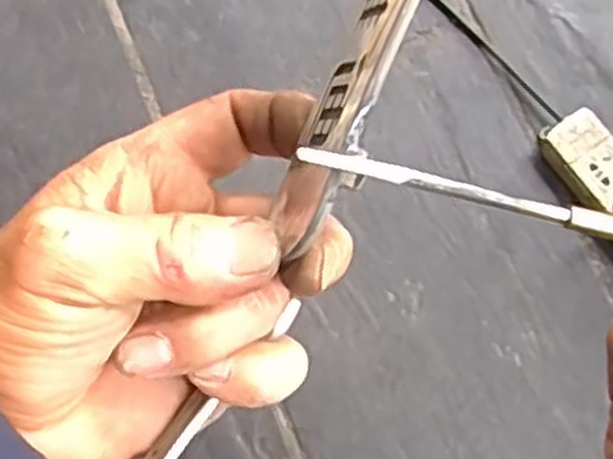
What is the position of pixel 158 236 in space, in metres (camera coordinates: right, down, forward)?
(-0.037, 0.002, 0.218)

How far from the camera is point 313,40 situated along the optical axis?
0.825 meters

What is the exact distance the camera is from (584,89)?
0.785 meters

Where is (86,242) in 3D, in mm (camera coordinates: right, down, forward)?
(-54, 3, 214)

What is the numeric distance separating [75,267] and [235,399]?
6.2cm

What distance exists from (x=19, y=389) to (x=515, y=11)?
69.1 centimetres

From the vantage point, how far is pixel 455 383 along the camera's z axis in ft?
2.428

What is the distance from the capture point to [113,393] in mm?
246

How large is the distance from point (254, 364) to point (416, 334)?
519mm

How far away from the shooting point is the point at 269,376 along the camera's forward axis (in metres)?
0.249

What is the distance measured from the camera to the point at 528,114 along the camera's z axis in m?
0.782

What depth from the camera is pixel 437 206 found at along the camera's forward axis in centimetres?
78.4

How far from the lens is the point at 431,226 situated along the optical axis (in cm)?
77.7

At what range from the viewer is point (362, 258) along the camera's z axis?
0.796 meters

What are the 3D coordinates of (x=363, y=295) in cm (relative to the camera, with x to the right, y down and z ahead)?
(5.5, 6.1, 78.4)
